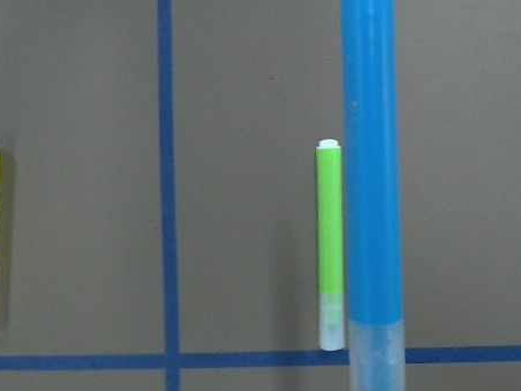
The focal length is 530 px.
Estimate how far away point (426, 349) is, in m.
0.355
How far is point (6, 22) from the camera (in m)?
0.394
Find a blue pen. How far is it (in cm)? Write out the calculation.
Location: (369, 31)
Opposite edges: (346, 198), (398, 197)
Apparent size = √((398 − 346)² + (198 − 197)²) = 52 px
Physical size ≈ 1.4 cm
Depth = focal length × physical size ÷ apparent size = 530 × 1.4 ÷ 52 = 14.3 cm
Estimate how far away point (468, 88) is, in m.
0.367
